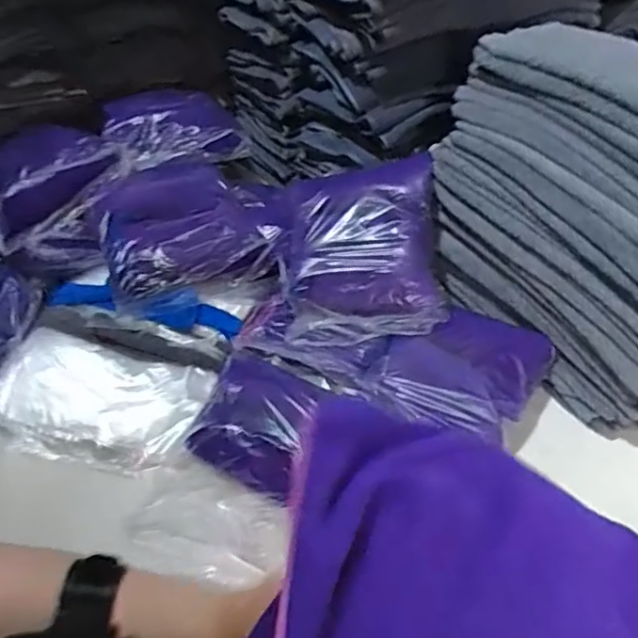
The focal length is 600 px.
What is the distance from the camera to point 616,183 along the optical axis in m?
0.559

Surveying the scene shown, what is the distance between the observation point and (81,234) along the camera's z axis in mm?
741

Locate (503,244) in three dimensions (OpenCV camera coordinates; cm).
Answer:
(20.9, -8.5, 67.4)

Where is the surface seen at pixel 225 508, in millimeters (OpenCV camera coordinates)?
(-97, 196, 616)

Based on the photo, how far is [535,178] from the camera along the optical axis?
2.029 ft

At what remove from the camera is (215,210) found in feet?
2.292

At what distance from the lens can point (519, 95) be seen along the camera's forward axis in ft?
2.004

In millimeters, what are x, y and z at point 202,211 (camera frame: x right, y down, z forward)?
(-136, -126, 697)

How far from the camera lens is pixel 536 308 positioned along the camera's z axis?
67.9cm

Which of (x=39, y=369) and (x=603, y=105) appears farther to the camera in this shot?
(x=39, y=369)

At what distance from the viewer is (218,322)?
0.717m

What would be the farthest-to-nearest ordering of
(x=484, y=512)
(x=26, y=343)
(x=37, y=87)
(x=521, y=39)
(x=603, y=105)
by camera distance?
(x=37, y=87) → (x=26, y=343) → (x=521, y=39) → (x=603, y=105) → (x=484, y=512)

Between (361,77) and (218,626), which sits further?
(361,77)

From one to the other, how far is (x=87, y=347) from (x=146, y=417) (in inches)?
4.45

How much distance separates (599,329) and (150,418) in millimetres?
491

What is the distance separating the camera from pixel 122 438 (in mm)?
644

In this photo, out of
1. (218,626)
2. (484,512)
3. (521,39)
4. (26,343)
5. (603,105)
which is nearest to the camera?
(484,512)

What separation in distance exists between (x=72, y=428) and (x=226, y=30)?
24.92 inches

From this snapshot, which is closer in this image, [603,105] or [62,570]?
[62,570]

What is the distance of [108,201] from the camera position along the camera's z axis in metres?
0.734

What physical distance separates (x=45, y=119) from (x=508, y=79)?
1.978 ft

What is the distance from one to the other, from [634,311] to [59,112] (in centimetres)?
76.8

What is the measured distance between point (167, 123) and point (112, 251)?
19.9 cm
